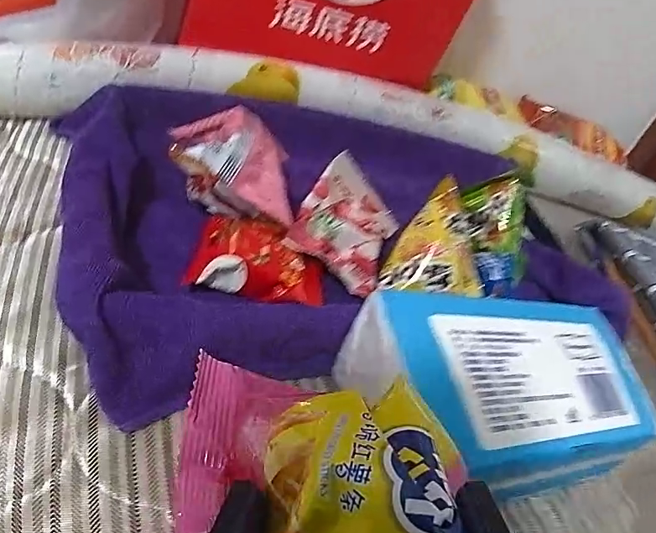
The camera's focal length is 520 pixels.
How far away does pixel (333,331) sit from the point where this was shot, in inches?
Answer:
Roughly 9.2 in from the viewpoint.
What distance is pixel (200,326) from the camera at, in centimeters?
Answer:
Somewhere near 20.3 cm.
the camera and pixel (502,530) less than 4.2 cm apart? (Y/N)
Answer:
N
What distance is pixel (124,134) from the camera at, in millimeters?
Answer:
274 mm.
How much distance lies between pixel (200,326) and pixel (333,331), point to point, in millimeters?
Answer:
Around 62 mm.
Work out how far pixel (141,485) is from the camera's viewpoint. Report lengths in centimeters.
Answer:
17.8 cm or so.
